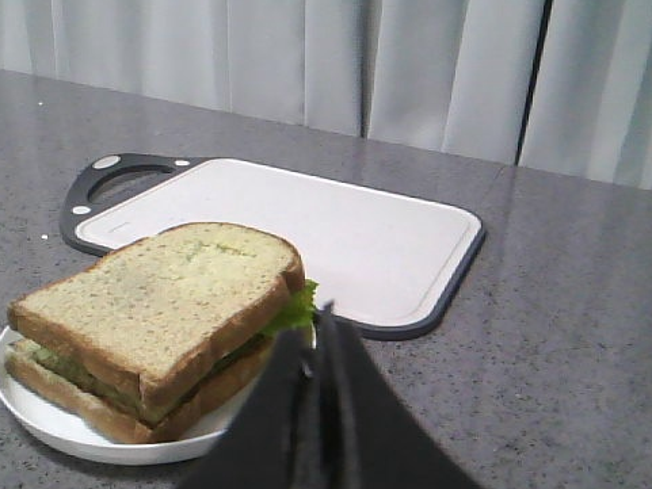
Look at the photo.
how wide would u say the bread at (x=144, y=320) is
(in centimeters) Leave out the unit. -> 15.6
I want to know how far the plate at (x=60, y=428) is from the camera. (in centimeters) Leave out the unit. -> 34.8
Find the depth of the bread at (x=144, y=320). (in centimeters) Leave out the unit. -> 34.1
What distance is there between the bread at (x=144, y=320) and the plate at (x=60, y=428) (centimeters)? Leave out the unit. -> 7.3
